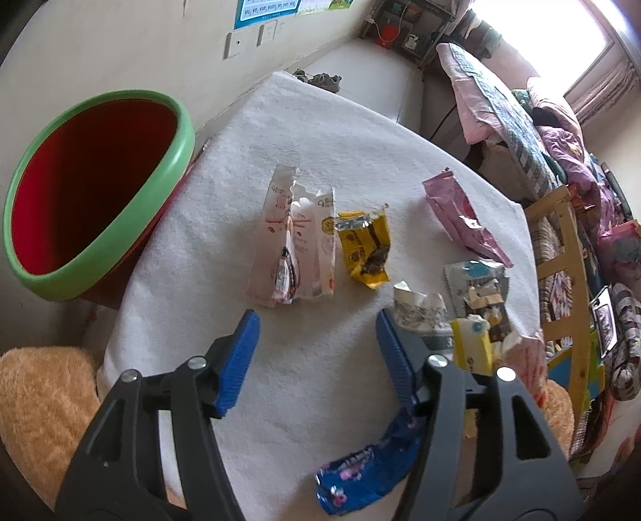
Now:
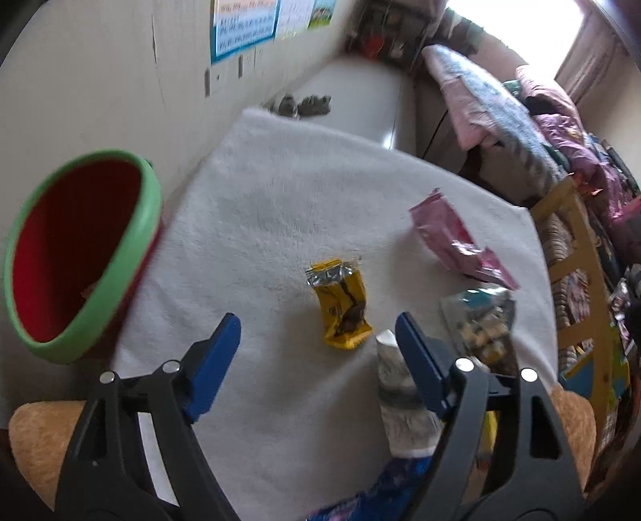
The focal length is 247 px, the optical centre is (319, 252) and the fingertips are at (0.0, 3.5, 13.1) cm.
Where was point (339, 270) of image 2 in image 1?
[363, 220]
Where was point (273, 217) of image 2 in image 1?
[301, 168]
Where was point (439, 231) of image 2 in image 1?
[449, 203]
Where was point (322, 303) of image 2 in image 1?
[344, 249]
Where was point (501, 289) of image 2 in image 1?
[499, 264]
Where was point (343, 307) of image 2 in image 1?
[367, 251]
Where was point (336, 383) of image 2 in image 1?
[356, 325]
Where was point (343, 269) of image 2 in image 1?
[368, 218]
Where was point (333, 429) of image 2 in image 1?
[351, 373]
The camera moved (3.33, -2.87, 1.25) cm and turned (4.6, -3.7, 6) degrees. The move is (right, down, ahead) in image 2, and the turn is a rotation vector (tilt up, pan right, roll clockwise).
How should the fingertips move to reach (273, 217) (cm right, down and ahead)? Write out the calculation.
Same point in image 1: (301, 168)
Lens distortion: small
Corrected for the turn = (301, 168) rotated by (-4.6, 3.7, -6) degrees = (310, 191)
Shift in x = 310 - 273 = 37 px
Pixels from centre = 310 - 319 = -9 px
Depth = (focal length * move right - pixels from centre * move ahead) / shift = (247 * 3.33 - (-9) * 1.25) / 37 = (822.51 - (-11.25)) / 37 = 833.76 / 37 = 22.5 cm
Right of the camera = (x - centre x) * depth / focal length = (273 - 319) * 22.5 / 247 = -4.2 cm
Down from the camera = (y - centre y) * depth / focal length = (217 - 252) * 22.5 / 247 = -3.2 cm
Offset = (right, down, depth) - fingertips = (-4.2, -3.2, 22.5) - (0.0, 3.5, 13.1) = (-4.2, -6.7, 9.4) cm
Would closing now pinch that exact spot? no
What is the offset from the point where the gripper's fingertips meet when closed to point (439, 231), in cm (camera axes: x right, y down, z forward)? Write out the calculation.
Same point in image 1: (449, 203)
Lens distortion: too large to triangulate
Estimated depth ≈ 21.9 cm
Right of the camera ≈ 11.7 cm
Down from the camera ≈ -2.0 cm
Offset = (right, down, depth) - fingertips = (11.7, -2.0, 21.9) - (0.0, 3.5, 13.1) = (11.7, -5.5, 8.8) cm
Would closing now pinch that exact spot? no
